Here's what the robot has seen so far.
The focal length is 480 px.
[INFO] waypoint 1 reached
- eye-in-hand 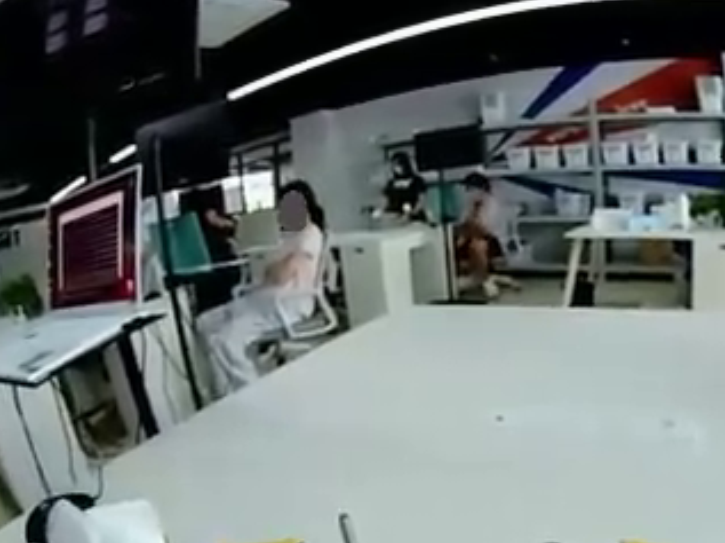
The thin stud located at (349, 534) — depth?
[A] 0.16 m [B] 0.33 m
B
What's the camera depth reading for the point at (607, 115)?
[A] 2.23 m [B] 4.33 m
B
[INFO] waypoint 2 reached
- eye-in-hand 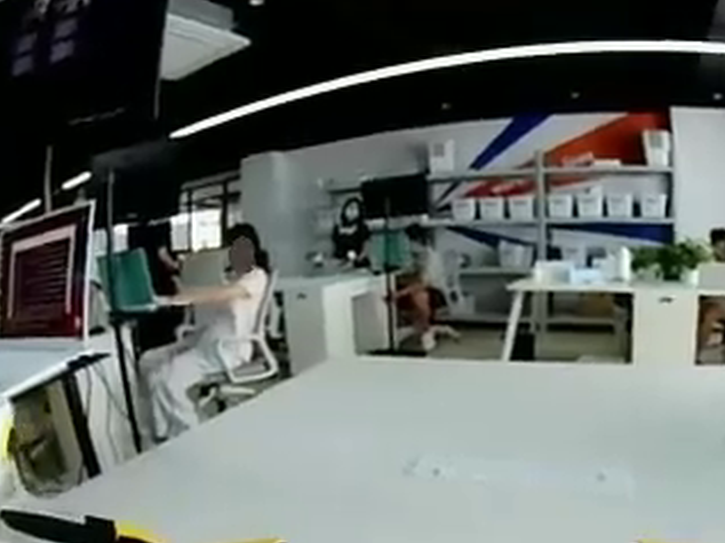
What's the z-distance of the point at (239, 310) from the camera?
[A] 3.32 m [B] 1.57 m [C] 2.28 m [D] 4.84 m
C
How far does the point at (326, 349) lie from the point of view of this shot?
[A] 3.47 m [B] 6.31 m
A
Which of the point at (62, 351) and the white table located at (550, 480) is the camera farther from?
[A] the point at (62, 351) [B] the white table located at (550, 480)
A
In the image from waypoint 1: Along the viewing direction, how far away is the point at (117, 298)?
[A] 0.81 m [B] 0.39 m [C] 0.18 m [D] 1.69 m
A
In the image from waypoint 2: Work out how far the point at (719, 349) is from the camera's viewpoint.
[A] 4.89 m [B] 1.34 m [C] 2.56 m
C
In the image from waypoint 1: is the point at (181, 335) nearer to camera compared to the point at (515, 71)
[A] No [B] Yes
B
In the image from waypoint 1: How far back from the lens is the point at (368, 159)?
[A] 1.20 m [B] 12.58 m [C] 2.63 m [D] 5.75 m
D
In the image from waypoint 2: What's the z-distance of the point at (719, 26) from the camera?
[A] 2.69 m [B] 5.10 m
A
